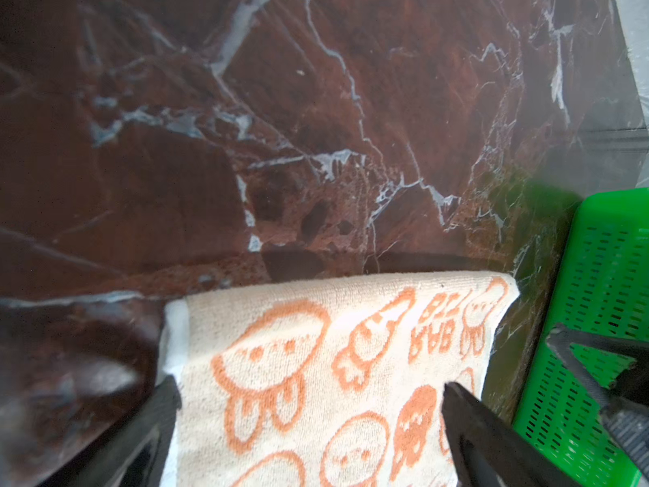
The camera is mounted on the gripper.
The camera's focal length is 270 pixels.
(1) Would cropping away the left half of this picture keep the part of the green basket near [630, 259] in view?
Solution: Yes
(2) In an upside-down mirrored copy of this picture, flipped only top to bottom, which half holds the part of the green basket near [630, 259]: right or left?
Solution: Right
